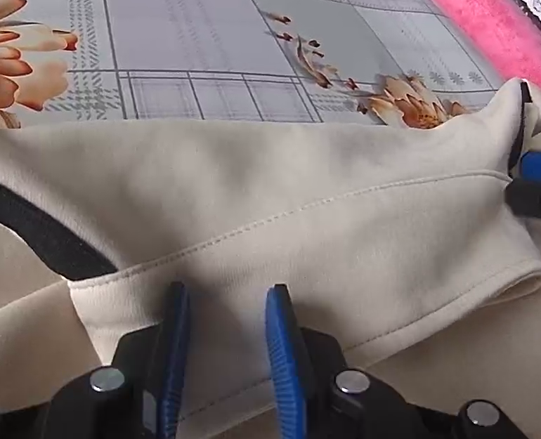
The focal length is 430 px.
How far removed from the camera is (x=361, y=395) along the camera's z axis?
77mm

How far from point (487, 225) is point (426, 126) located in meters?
0.103

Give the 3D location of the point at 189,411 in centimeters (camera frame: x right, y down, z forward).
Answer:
(-2.0, 5.1, 10.4)

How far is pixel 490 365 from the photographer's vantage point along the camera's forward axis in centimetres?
16.2

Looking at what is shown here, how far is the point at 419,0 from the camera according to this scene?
14.22 inches

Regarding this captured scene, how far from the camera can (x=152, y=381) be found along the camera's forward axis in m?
0.078

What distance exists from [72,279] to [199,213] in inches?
1.73

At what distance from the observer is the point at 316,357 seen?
93 millimetres

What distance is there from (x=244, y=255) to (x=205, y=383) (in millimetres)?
40

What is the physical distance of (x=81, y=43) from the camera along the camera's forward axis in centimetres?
18.1

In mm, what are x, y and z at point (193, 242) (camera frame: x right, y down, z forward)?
(-22, 7, 125)

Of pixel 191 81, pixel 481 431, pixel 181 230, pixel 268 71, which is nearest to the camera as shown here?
pixel 481 431

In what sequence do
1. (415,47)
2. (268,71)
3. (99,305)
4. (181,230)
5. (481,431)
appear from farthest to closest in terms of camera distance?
1. (415,47)
2. (268,71)
3. (181,230)
4. (99,305)
5. (481,431)

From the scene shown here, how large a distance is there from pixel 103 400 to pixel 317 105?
0.188 m

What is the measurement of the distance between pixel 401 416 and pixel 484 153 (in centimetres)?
16.1

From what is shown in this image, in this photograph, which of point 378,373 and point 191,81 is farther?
point 191,81

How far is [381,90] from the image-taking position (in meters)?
0.258

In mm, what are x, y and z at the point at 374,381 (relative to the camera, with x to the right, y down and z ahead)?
(21, 32, 81)

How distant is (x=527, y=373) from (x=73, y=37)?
0.270m

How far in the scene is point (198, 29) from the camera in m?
0.220

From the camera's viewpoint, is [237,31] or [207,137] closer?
[207,137]

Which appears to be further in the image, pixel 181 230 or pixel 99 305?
pixel 181 230

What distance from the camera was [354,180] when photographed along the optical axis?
6.25 inches
